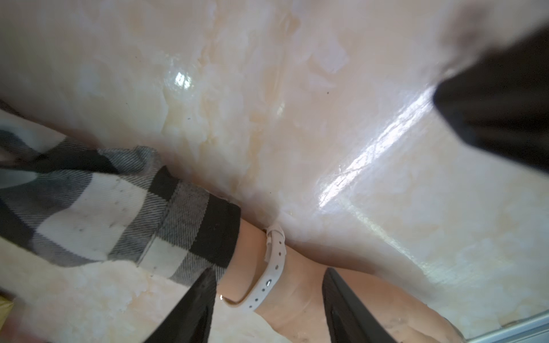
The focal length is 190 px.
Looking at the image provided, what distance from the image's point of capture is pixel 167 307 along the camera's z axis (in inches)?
8.38

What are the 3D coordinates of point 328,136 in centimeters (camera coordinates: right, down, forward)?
(3.4, -1.8, 11.5)

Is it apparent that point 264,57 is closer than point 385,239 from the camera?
Yes

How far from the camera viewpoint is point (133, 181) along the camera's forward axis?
10.9 cm

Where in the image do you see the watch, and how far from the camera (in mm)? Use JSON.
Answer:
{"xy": [274, 265], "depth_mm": 117}

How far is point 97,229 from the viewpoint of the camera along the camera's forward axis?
0.098 metres

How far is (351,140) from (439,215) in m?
0.078

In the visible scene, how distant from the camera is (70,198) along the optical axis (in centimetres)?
10.2

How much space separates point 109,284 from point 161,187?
18.7 centimetres

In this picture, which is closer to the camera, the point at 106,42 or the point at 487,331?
the point at 106,42

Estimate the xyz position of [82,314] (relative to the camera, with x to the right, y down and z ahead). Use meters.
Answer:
(-0.244, 0.175, 0.246)

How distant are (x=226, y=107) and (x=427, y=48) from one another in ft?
0.349

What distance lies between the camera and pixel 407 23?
3.50 inches

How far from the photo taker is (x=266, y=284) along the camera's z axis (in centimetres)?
11.4

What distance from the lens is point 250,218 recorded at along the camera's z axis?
0.148m

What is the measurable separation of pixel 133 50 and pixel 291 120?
0.098m

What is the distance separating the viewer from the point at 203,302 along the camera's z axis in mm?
77

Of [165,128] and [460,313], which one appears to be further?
[460,313]
